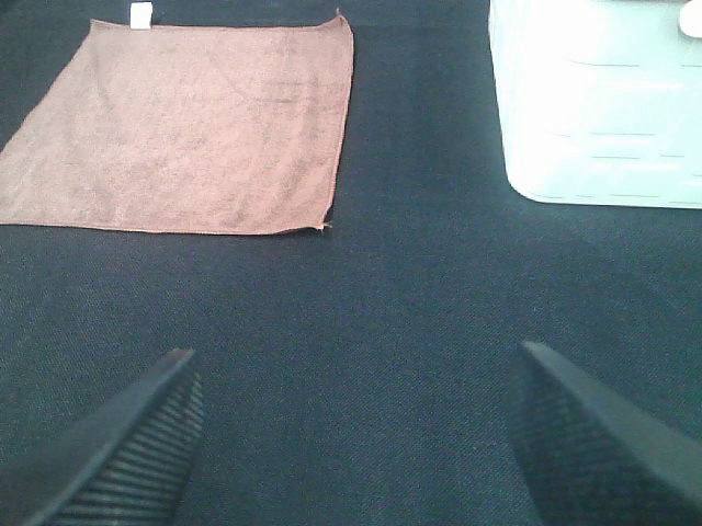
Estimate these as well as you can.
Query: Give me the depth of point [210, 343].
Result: 40.6 cm
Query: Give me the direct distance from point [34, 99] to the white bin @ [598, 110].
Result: 55.5 cm
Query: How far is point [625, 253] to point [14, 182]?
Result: 54.4 cm
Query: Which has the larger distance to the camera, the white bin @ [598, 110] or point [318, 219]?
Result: point [318, 219]
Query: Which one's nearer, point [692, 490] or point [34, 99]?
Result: point [692, 490]
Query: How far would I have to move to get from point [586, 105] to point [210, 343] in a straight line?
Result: 32.3 cm
